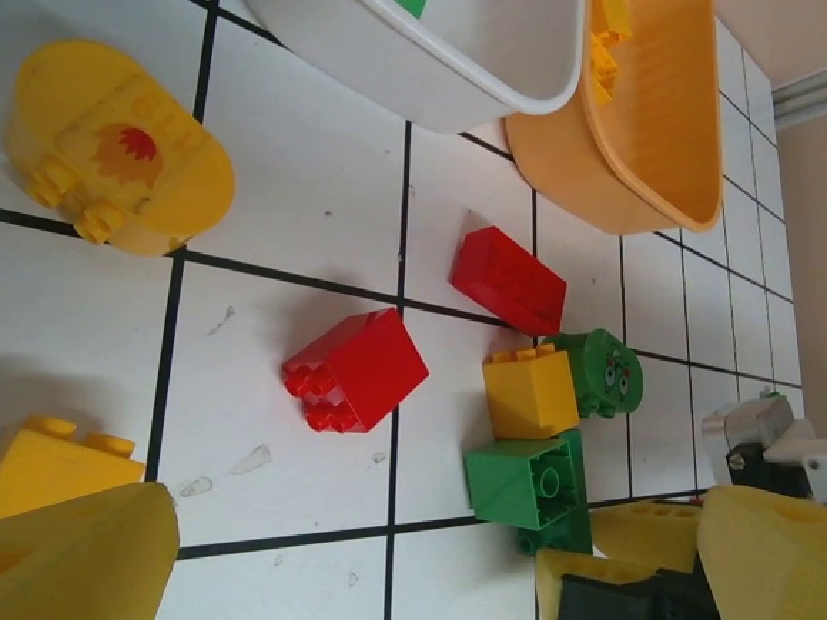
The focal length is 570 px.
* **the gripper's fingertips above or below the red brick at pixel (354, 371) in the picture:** below
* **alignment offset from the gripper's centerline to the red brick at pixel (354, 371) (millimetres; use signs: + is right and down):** [-29, 38]
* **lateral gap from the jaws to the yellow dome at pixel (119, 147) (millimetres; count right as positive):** -90
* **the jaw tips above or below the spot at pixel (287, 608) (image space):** above
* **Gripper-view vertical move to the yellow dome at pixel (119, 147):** up
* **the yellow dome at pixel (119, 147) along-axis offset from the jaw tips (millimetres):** 93
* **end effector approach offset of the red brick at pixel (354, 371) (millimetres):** 102
